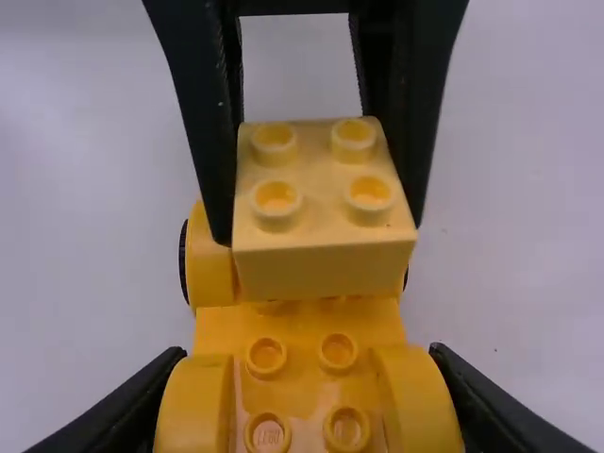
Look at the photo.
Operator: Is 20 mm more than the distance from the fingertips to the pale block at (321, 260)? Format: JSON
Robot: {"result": false}
